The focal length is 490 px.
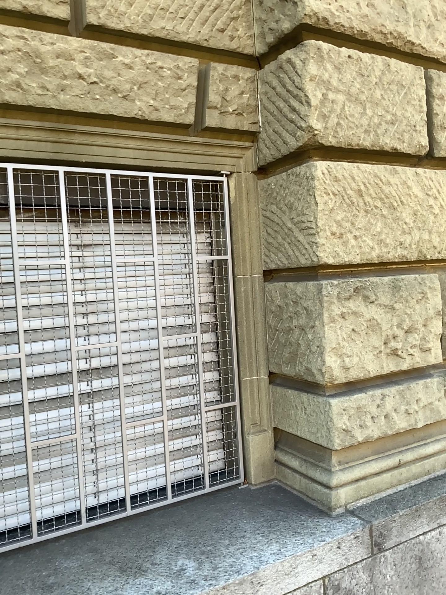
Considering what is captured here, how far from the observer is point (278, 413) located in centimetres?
238

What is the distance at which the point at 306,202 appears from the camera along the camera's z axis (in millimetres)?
2125

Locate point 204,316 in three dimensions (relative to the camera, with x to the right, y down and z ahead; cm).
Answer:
(-9, 12, 242)

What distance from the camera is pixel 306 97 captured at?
80.7 inches

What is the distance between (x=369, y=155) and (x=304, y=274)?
0.61m

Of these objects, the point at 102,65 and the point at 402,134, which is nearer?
the point at 102,65

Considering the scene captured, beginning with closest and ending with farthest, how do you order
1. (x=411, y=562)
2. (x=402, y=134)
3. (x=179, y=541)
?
(x=179, y=541), (x=411, y=562), (x=402, y=134)

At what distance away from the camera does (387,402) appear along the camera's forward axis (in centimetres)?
220

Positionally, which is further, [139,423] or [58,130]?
[139,423]

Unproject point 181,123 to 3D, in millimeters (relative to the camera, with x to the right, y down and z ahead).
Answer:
(-182, -749, 2201)

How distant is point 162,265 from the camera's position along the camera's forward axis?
2363 millimetres

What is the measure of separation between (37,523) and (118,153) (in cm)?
157

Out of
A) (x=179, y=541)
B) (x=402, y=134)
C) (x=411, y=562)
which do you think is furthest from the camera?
(x=402, y=134)

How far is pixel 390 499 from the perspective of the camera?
7.08ft

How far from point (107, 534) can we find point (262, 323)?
1138mm

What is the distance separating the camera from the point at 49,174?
6.71 feet

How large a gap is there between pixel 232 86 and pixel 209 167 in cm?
39

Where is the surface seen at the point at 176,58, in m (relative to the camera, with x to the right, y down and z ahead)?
(-0.20, -1.02, 2.16)

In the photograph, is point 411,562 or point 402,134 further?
point 402,134

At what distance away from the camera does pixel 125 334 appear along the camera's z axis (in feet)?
7.52

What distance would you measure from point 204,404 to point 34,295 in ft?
3.16

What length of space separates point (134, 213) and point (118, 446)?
107cm

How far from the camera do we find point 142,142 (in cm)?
215
